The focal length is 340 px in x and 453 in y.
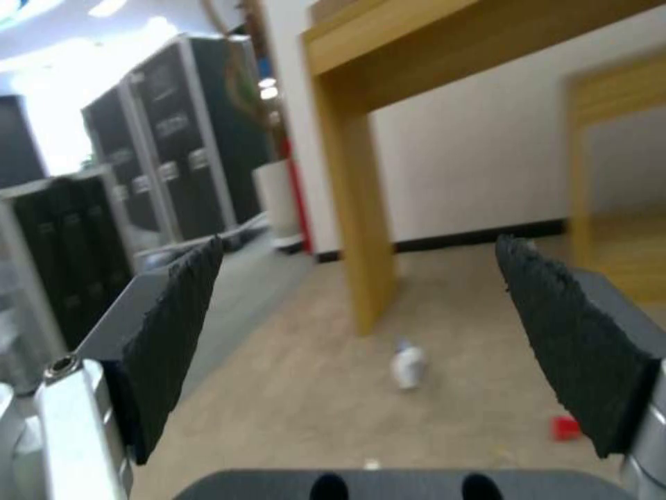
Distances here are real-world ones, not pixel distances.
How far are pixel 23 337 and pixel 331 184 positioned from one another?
153.6 cm

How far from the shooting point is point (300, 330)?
1367 millimetres

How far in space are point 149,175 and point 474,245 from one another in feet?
8.691

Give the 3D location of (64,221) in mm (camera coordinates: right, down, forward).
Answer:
(-1228, -99, 1498)

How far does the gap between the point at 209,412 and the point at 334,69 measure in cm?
95.1

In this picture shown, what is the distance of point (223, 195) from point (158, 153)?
64.8 cm

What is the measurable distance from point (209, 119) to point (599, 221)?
242.8 cm

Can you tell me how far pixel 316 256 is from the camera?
1.965m

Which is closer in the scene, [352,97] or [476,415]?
[476,415]

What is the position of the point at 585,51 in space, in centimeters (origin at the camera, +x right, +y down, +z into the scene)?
(90.8, -54.1, 118.8)

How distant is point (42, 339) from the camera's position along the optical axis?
1.454 m

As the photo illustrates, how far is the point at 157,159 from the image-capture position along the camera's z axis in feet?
9.110

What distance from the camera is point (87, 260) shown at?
5.182 feet

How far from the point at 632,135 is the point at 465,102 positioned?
579 millimetres

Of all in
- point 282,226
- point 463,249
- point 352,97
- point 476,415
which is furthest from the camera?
point 282,226

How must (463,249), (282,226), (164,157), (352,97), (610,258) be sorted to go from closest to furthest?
(610,258) → (352,97) → (463,249) → (282,226) → (164,157)

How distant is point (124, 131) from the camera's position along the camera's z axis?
2.849m

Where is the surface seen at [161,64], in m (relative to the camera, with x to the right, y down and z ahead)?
(-1.300, -1.051, 2.490)

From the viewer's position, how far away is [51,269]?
4.785 feet

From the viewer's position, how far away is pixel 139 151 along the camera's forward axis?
2.823 meters

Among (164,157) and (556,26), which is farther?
(164,157)

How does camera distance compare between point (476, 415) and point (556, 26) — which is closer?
point (476, 415)

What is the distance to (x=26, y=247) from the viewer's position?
138.5 cm
